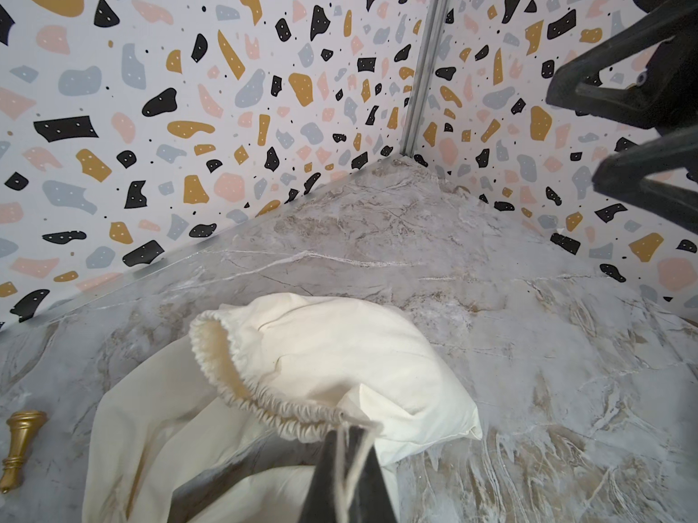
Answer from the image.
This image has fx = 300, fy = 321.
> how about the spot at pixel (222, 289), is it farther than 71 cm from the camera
No
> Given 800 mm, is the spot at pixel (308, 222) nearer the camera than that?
Yes
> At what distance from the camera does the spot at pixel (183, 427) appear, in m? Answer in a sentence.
The spot at pixel (183, 427) has a depth from the camera of 0.257 m.
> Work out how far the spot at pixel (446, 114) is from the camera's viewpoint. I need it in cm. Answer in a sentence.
Looking through the camera, the spot at pixel (446, 114) is about 74.5 cm away.
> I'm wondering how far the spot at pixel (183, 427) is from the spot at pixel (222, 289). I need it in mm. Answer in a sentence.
In the real scene, the spot at pixel (222, 289) and the spot at pixel (183, 427) are separated by 234 mm, point to point.
